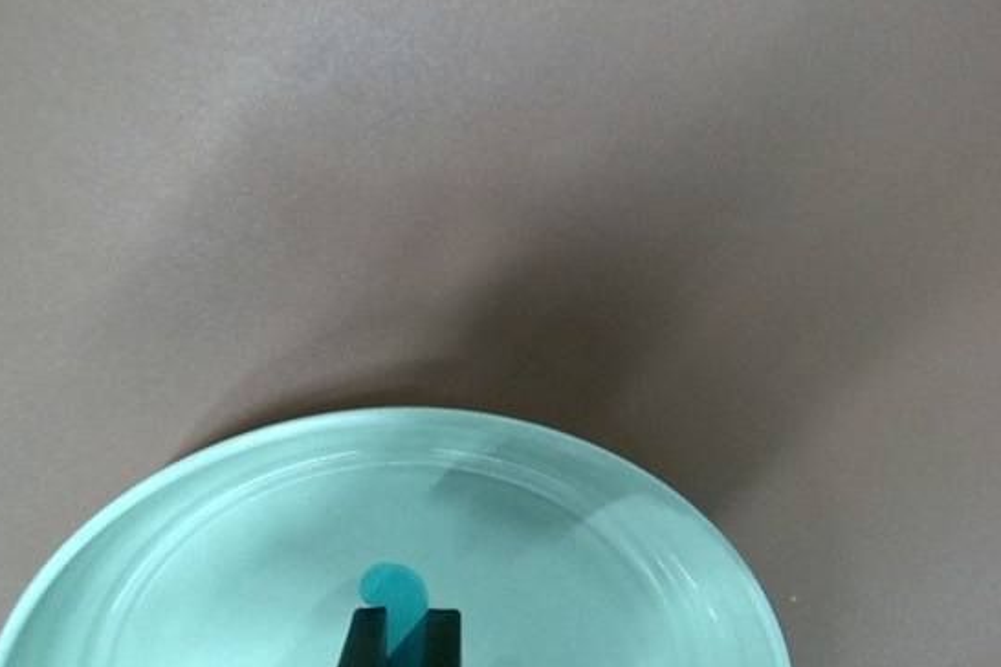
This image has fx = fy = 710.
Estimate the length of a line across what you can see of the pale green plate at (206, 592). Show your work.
True span ≈ 16.8 cm
Edges: (18, 605), (771, 610)
Span in pixels = √((771 − 18)² + (610 − 605)²) = 753 px
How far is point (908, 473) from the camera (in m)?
0.189
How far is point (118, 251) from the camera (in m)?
0.158
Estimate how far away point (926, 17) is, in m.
0.158
